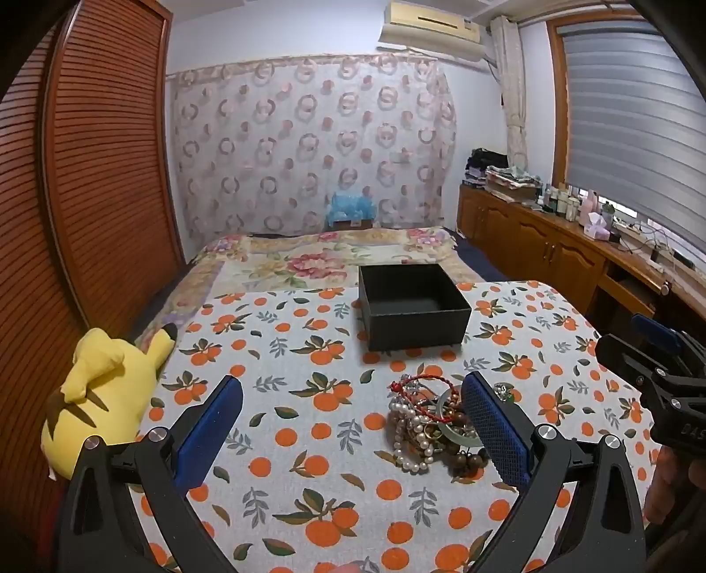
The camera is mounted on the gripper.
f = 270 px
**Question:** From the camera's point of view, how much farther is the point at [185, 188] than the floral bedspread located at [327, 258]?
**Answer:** 0.50 meters

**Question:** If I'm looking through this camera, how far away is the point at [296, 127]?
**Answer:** 1.74 meters

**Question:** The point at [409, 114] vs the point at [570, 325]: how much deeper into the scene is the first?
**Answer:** 1.41 meters

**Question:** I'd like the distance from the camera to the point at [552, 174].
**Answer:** 1.46 meters

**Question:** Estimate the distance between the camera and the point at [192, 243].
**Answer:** 2.04 meters

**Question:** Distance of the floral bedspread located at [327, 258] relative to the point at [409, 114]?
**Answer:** 1.48 meters

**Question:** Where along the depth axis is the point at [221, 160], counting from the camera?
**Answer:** 1.75 meters

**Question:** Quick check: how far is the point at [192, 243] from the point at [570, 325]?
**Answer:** 2.51 meters

